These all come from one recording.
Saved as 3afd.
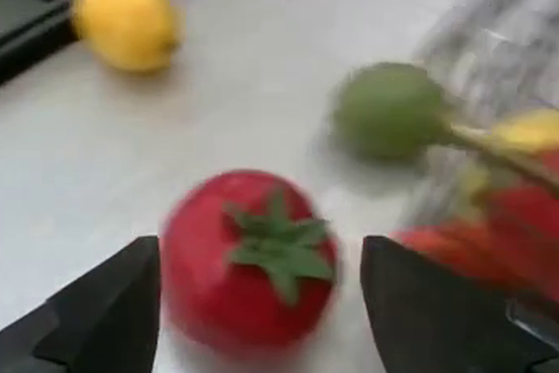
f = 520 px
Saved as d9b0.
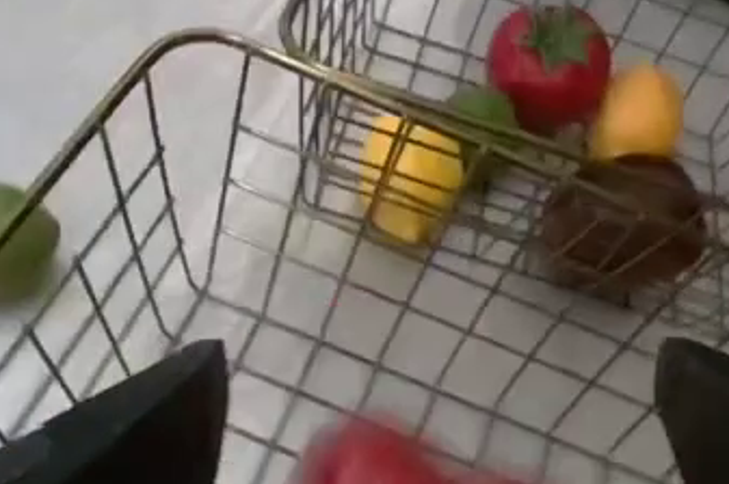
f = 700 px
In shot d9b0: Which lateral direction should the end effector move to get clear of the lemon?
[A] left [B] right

A

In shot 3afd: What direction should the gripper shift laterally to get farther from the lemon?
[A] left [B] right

B

